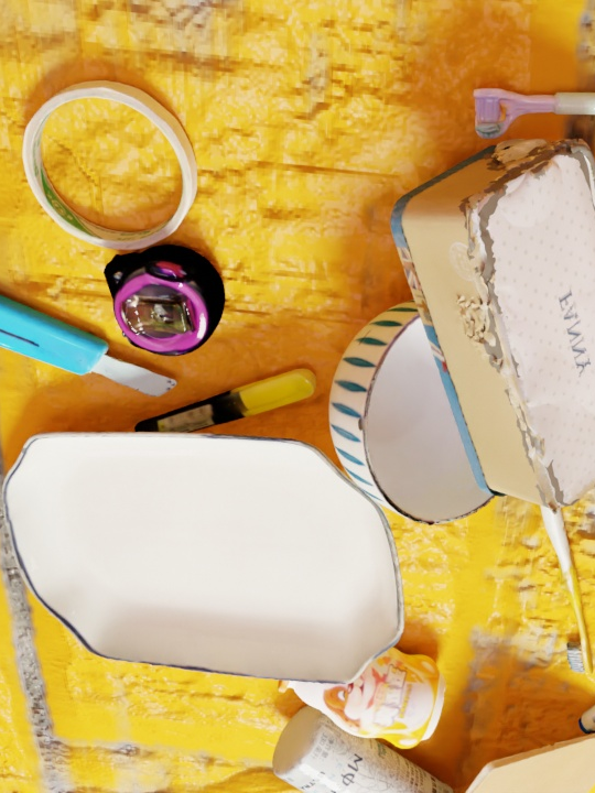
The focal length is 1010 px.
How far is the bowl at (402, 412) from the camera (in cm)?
53.4
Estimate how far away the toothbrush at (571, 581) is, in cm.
64.6
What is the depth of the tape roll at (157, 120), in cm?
51.0
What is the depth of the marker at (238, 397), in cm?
59.2
